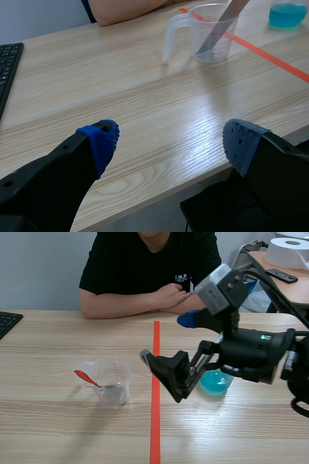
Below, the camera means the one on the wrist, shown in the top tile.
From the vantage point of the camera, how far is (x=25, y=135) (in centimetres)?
29.7

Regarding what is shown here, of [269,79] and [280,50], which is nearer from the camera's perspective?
[269,79]

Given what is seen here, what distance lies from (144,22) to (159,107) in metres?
0.371

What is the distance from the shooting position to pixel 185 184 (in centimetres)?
22.4

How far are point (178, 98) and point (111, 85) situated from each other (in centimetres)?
13.3

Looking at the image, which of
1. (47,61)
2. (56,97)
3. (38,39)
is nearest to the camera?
(56,97)

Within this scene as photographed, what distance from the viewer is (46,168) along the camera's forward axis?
0.072 meters

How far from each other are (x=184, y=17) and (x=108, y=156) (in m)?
0.321

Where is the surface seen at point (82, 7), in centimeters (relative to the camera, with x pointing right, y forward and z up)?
(-28.6, 73.2, 43.8)

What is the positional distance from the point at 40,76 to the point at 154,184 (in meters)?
0.357

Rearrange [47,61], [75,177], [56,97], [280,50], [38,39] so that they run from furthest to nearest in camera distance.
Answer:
[38,39] → [47,61] → [280,50] → [56,97] → [75,177]

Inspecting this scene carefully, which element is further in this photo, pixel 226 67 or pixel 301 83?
pixel 226 67

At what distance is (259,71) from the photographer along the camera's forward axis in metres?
0.350

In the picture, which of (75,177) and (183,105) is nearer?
(75,177)

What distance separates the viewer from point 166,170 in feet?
0.771

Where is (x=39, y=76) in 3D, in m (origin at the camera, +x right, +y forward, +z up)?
(-0.257, 0.412, 0.094)

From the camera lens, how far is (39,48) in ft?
1.683

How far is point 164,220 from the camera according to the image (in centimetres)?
83.4

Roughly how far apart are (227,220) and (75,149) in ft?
1.325

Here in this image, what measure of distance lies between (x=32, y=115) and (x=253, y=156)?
0.352 meters

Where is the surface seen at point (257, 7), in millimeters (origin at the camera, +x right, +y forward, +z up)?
(298, 552, 330)

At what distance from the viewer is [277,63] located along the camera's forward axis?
14.18 inches

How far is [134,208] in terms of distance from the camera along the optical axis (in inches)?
8.37
